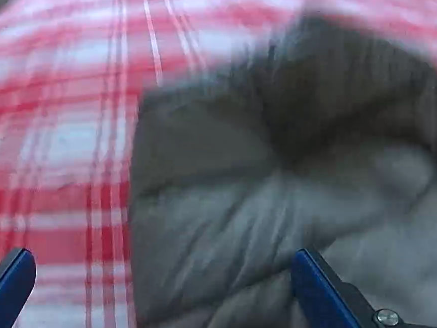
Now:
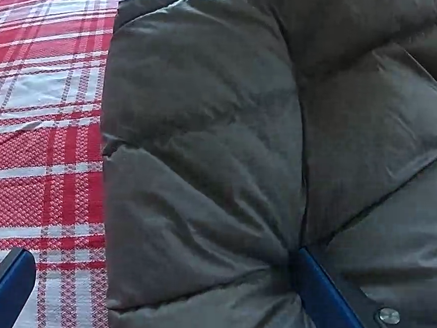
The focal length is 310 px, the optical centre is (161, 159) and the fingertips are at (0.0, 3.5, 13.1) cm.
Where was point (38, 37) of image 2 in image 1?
[67, 83]
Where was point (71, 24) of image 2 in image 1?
[97, 69]
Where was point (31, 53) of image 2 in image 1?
[63, 102]
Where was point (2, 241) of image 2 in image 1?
[51, 276]
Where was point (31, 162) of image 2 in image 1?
[73, 210]
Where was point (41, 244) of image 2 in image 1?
[86, 278]
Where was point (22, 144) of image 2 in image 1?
[65, 196]
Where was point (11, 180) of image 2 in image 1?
[57, 226]
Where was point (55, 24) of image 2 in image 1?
[82, 69]
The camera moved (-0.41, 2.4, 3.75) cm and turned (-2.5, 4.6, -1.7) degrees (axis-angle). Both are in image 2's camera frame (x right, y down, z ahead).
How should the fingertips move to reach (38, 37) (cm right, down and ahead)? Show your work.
Match in image 1: (67, 83)
Lens distortion: too large to triangulate
Depth by eye: about 27.4 cm
Right of the camera: about -12.3 cm
Down from the camera: about -12.2 cm
From the fingertips = (right, down, depth) - fingertips = (-12.3, -12.2, 27.4) - (0.0, 3.5, 13.1) = (-12.3, -15.7, 14.3) cm
Between the fingers? no
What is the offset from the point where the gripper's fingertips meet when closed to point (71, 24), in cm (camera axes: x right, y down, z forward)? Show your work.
Match in image 1: (97, 69)
Lens distortion: too large to triangulate
Depth by eye: about 29.0 cm
Right of the camera: about -9.4 cm
Down from the camera: about -14.0 cm
From the fingertips = (right, down, depth) - fingertips = (-9.4, -14.0, 29.0) - (0.0, 3.5, 13.1) = (-9.4, -17.5, 15.9) cm
Between the fingers? no
